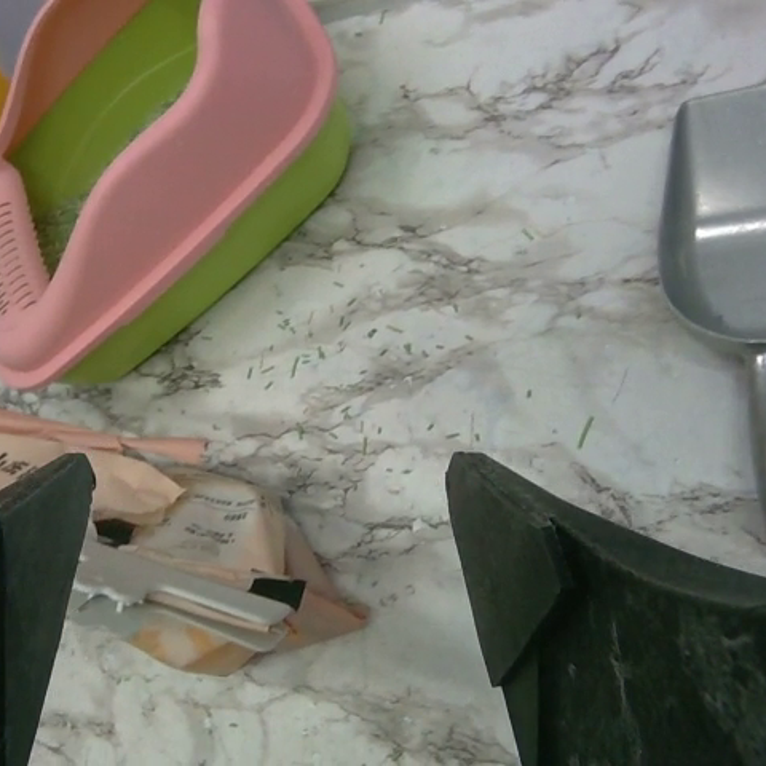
Is the litter box located at (169, 139) left or right of the robot hand?
A. right B. left
=> B
Is the scoop left or right of the robot hand?
A. left B. right
=> B
If the end effector travels 0.1 m straight along where it's pointed, does it stop short of the scoop?
A. No B. Yes
=> B
